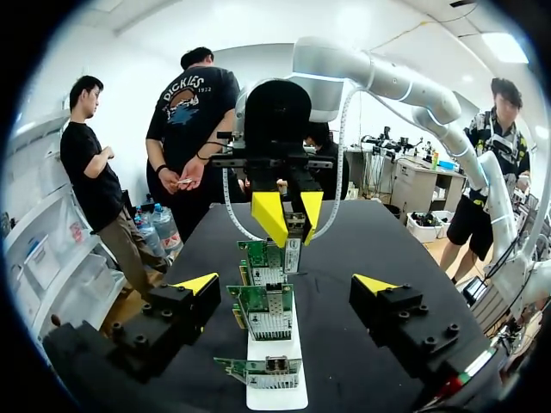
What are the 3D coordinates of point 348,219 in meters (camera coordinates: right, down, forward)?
(0.207, 0.030, 0.563)

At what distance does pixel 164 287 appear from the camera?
0.218 feet

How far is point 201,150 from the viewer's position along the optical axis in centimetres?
64.5

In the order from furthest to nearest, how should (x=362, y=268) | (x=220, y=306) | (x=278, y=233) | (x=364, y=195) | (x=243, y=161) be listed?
(x=364, y=195) > (x=362, y=268) > (x=220, y=306) > (x=243, y=161) > (x=278, y=233)

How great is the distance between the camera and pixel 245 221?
0.573 metres

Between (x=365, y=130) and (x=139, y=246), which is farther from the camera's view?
(x=365, y=130)

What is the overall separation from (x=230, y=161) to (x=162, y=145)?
792mm

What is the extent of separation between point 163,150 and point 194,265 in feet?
2.086

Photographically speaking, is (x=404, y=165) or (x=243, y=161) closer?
(x=243, y=161)

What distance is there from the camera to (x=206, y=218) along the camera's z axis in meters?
0.598

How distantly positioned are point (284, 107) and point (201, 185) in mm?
689

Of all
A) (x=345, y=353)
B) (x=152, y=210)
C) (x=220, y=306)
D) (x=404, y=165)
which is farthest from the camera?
(x=404, y=165)

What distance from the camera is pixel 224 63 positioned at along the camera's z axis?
213.3cm

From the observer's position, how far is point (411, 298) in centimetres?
6.1

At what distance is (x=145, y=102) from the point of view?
1.542 m

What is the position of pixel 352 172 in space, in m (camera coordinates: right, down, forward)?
(1.044, -0.583, 2.599)

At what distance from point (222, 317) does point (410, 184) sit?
2.007 meters

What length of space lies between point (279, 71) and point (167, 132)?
97.26 inches

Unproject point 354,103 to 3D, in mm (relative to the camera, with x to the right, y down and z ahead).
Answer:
(1134, -1737, 2415)

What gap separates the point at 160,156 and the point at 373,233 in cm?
90.8

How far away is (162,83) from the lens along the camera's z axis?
1724 mm

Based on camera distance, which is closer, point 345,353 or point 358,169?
point 345,353

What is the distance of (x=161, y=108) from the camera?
611 mm
